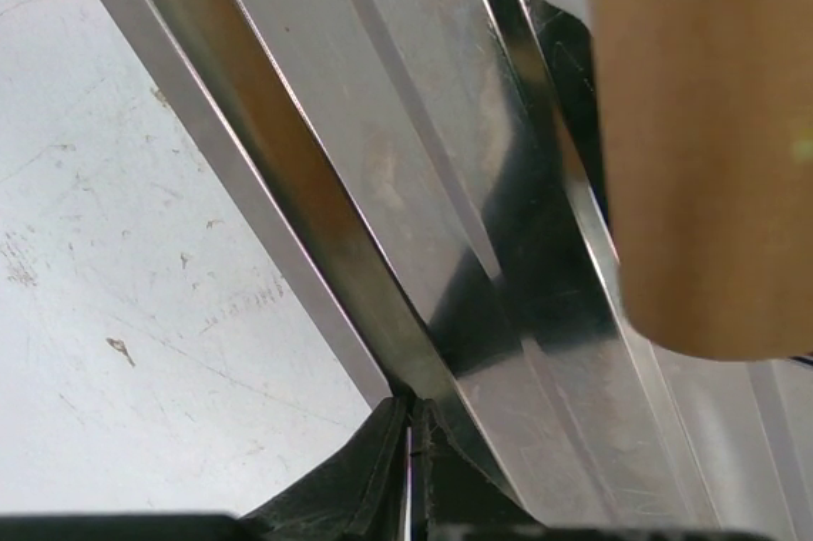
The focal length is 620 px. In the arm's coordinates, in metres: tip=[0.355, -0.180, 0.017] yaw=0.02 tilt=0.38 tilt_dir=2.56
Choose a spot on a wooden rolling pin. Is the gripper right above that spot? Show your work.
Wooden rolling pin: at (749, 76)
Going straight down, the gripper lands at: (423, 389)
Error right in the picture: about 0.049 m
Error up in the picture: about 0.090 m
Picture right, in the arm's axes = (cos(yaw), sin(yaw)) = (cos(0.02), sin(0.02)) = (1.000, 0.020)
Picture up, in the arm's axes = (-sin(yaw), cos(yaw)) = (-0.020, 1.000)
Move = error right * picture right + error up * picture up = 0.049 * (1.000, 0.020) + 0.090 * (-0.020, 1.000) = (0.047, 0.091) m
Goal = tip + move = (0.355, -0.180) + (0.047, 0.091) = (0.402, -0.089) m
Distance to move = sqrt(0.047^2 + 0.091^2) = 0.102 m
Lined up (within 0.02 m)? 0.102 >= 0.02, so no
